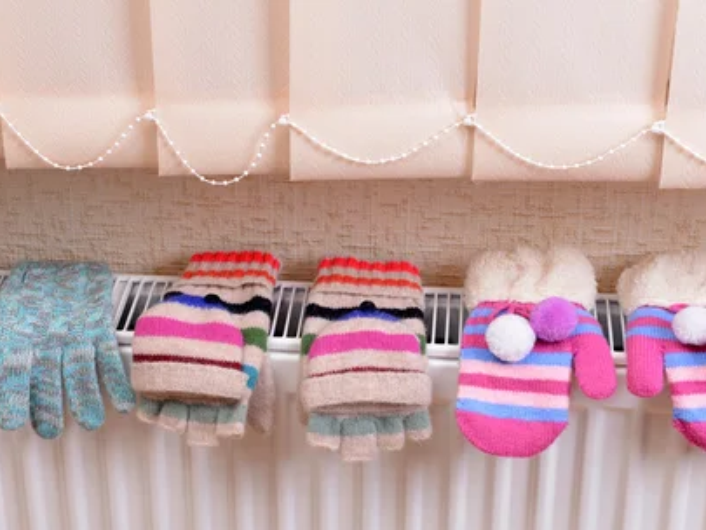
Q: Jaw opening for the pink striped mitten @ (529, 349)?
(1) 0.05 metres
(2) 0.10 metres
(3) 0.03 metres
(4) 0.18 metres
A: (2)
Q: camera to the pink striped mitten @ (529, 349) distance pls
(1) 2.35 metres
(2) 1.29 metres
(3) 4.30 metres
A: (2)
